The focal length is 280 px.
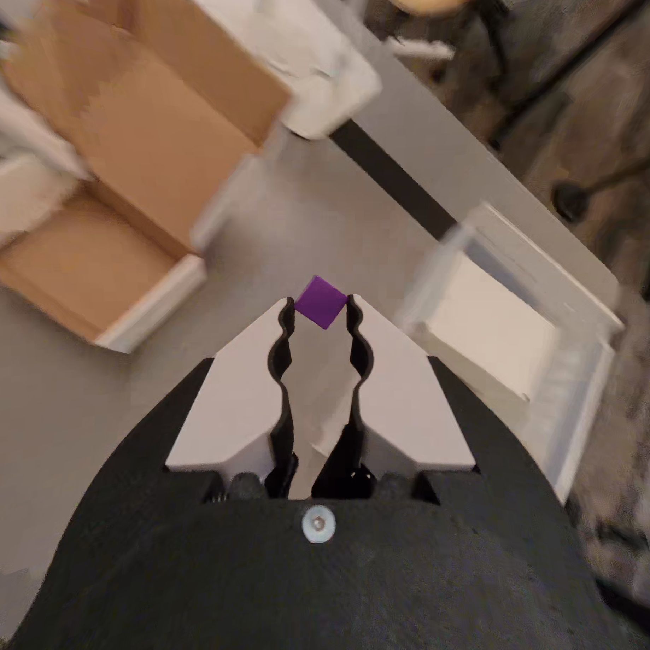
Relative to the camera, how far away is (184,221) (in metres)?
0.25

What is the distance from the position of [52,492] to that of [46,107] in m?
0.32

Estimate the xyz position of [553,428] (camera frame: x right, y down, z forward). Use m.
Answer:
(0.240, 0.110, 0.301)

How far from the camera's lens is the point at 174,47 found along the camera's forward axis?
224 mm

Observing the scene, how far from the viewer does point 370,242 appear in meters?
0.37

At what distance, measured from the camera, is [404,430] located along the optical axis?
2.76 inches

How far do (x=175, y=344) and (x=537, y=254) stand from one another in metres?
0.39

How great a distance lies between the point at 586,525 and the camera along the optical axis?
51.67 inches

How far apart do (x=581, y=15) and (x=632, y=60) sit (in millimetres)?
489

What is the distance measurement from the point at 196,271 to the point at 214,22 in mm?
184

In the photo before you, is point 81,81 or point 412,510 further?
point 81,81

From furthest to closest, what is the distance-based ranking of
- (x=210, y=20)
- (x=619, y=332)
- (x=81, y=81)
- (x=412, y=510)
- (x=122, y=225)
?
(x=619, y=332) → (x=122, y=225) → (x=81, y=81) → (x=210, y=20) → (x=412, y=510)

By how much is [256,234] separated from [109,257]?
5.88 inches

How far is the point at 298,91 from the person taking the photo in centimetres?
36.7

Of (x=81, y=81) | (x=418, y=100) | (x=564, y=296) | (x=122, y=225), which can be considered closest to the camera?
(x=81, y=81)

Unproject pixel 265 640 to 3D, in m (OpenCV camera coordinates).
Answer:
(-0.008, 0.042, 0.037)

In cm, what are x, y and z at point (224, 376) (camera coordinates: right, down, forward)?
(-3.0, 1.6, 8.5)

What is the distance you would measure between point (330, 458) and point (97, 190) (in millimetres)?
357

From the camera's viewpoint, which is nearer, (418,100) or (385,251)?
(385,251)

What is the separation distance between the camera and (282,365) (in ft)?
0.34

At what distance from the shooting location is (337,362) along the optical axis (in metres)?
0.33

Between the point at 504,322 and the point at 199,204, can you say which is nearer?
the point at 199,204

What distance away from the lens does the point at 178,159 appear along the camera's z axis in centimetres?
24.5
